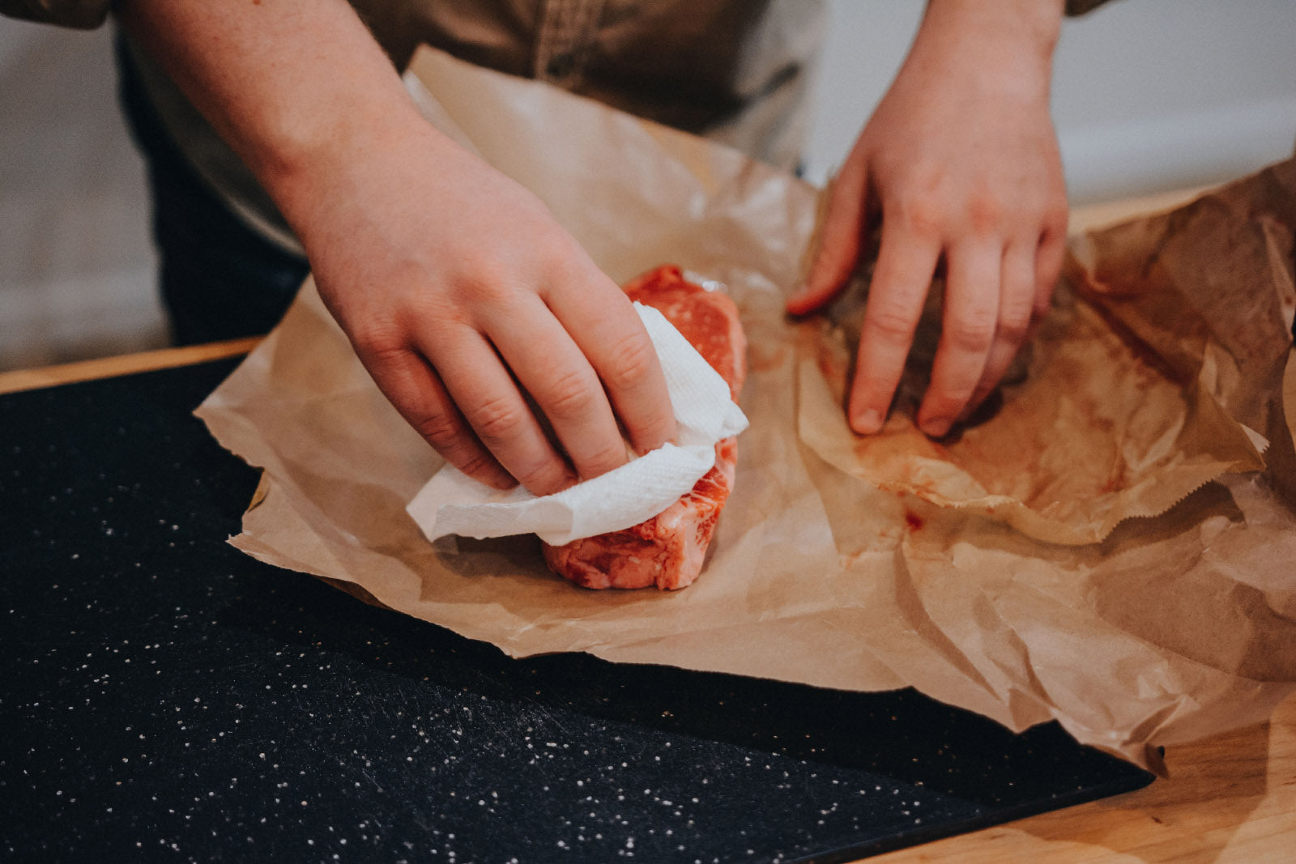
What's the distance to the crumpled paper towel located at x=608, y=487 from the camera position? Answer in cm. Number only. 46.9
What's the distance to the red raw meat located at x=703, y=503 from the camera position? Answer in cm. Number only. 50.6
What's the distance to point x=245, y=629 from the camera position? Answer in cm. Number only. 48.7
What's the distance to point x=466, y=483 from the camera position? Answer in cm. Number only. 51.5
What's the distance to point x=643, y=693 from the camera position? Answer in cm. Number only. 46.5
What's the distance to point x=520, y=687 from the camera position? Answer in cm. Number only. 46.6
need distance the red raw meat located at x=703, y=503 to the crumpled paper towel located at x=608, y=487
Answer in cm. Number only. 5.8
